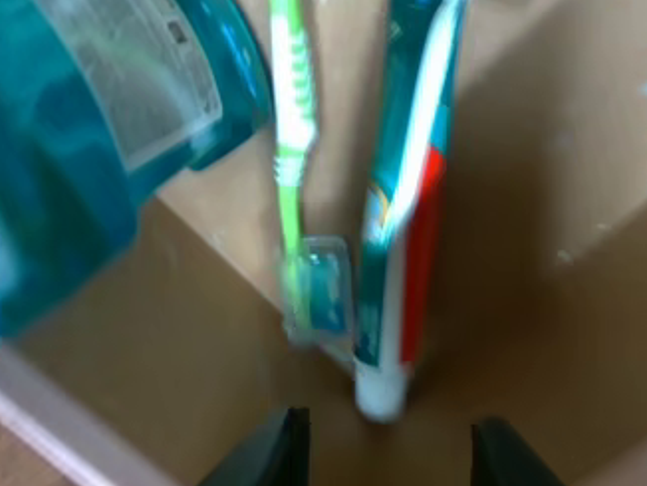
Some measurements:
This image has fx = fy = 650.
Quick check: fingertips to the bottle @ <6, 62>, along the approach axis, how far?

~2.0 centimeters

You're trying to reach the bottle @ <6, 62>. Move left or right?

Left

